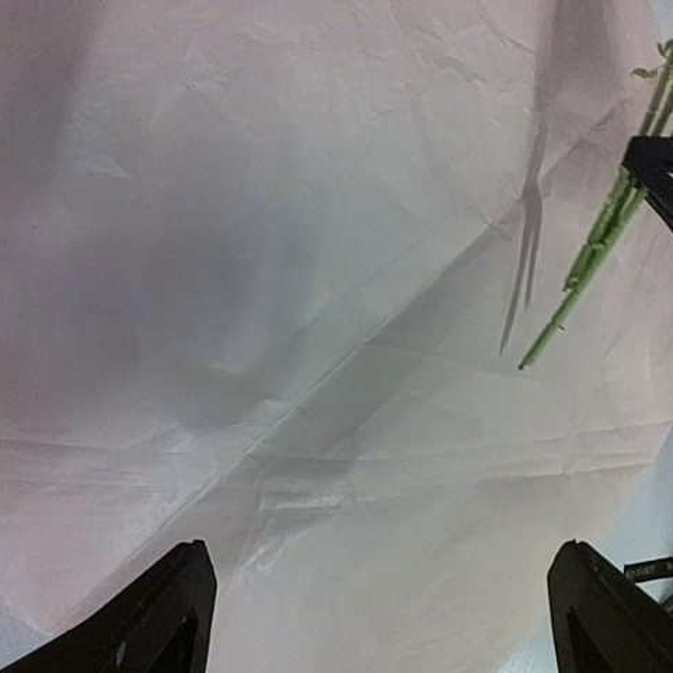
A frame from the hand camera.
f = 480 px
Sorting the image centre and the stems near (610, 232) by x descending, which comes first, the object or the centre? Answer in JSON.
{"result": "the object"}
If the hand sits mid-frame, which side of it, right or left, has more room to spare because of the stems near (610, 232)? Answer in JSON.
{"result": "left"}
